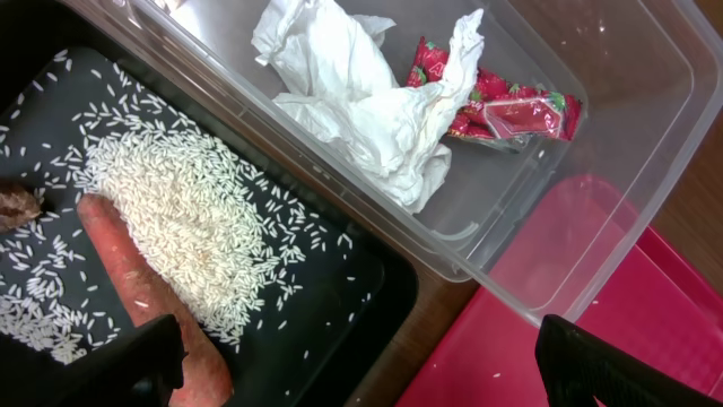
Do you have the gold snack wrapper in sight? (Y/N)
N
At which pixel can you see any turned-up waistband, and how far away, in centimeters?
Not in frame
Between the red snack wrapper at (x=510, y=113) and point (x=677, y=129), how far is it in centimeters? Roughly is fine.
9 cm
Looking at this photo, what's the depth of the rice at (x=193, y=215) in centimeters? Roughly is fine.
23 cm
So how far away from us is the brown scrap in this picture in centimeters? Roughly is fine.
20 cm
